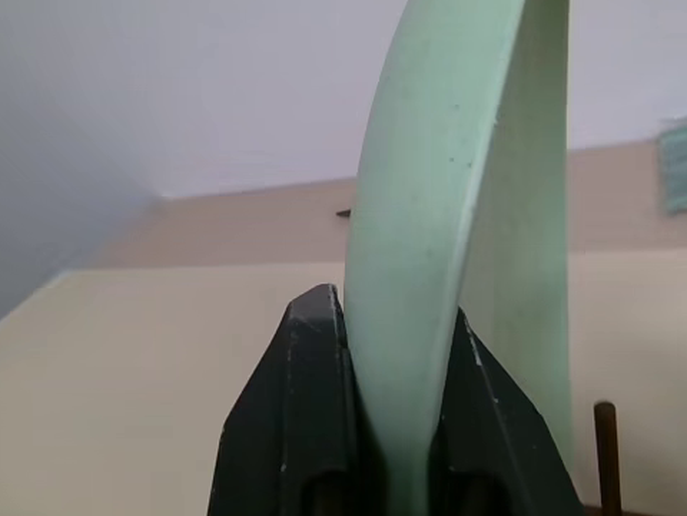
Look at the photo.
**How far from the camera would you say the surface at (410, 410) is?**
2.4 inches

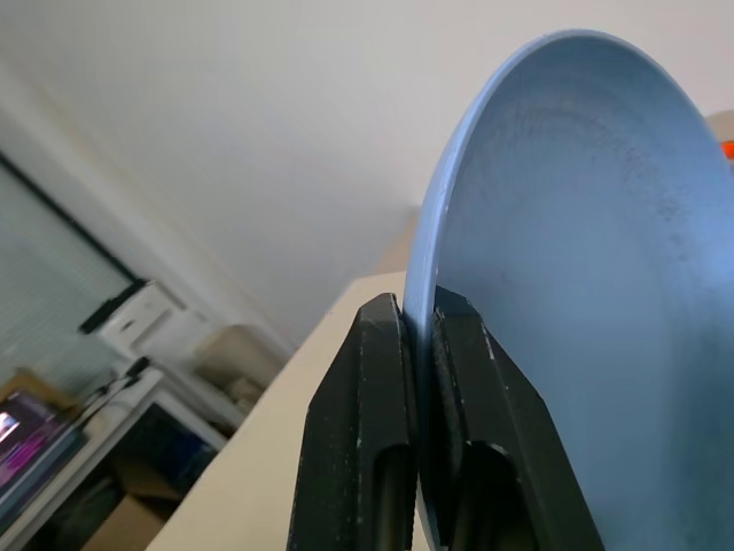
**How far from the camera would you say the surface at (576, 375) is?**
5.6 inches

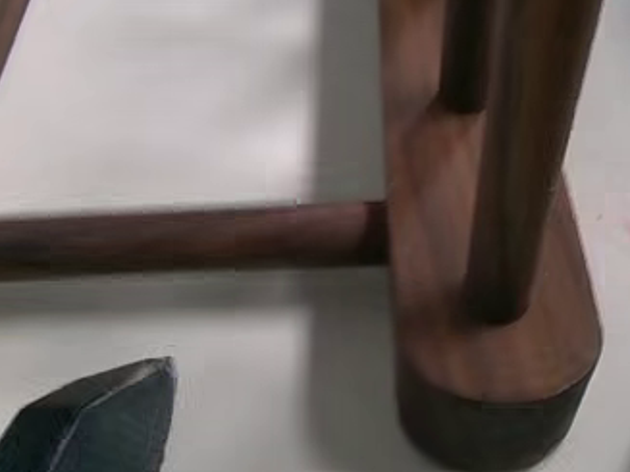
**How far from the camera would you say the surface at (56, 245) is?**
4.3 inches

